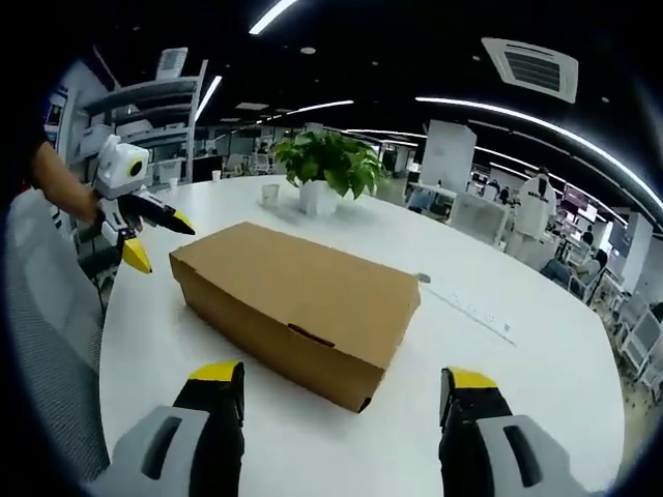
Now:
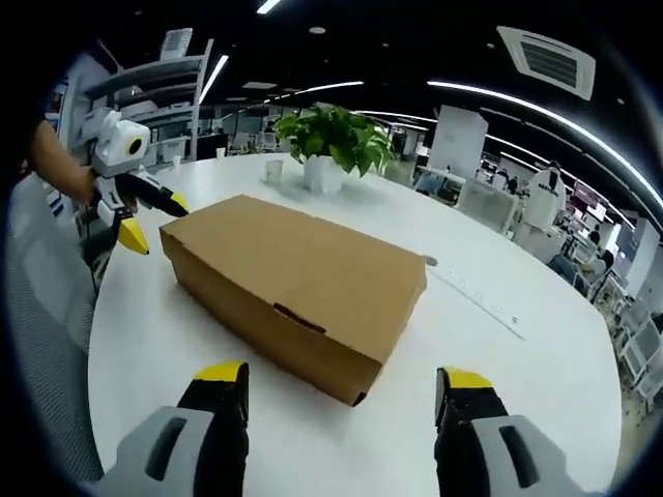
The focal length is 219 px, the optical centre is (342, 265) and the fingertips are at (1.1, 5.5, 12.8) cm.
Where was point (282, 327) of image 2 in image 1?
[292, 343]
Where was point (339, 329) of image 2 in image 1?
[344, 343]
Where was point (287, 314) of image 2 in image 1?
[300, 332]
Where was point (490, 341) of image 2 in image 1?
[483, 349]
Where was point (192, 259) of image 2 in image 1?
[202, 283]
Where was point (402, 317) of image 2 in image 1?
[398, 331]
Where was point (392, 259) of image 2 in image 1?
[387, 280]
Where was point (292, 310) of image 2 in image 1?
[304, 328]
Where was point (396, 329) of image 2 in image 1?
[393, 342]
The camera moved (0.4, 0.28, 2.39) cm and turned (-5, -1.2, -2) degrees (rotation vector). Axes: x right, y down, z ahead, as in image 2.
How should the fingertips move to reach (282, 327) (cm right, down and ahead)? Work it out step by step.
In image 1: (292, 343)
Lens distortion: small
Corrected for the turn = (292, 343) rotated by (5, 1.2, 2) degrees = (296, 320)
Shift in x = 296 - 282 = 14 px
Pixels from centre = 296 - 342 = -46 px
Depth = (focal length * move right - pixels from centre * move ahead) / shift = (219 * 0.4 - (-46) * 2.39) / 14 = (87.6 - (-109.94)) / 14 = 197.54 / 14 = 14.1 cm
Right of the camera: about -4.0 cm
Down from the camera: about 4.2 cm
Offset = (right, down, depth) - fingertips = (-4.0, 4.2, 14.1) - (1.1, 5.5, 12.8) = (-5.1, -1.3, 1.3) cm
Between the fingers? no
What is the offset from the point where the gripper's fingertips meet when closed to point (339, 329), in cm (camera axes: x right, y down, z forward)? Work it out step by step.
In image 1: (344, 343)
Lens distortion: small
Corrected for the turn = (344, 343) rotated by (5, 1.2, 2) degrees = (346, 322)
Shift in x = 346 - 339 = 7 px, too small to triangulate
Depth: about 13.4 cm
Right of the camera = (x - centre x) * depth / focal length = (339 - 342) * 13.4 / 219 = -0.2 cm
Down from the camera = (y - centre y) * depth / focal length = (329 - 265) * 13.4 / 219 = 3.9 cm
Offset = (right, down, depth) - fingertips = (-0.2, 3.9, 13.4) - (1.1, 5.5, 12.8) = (-1.3, -1.6, 0.6) cm
Between the fingers? maybe
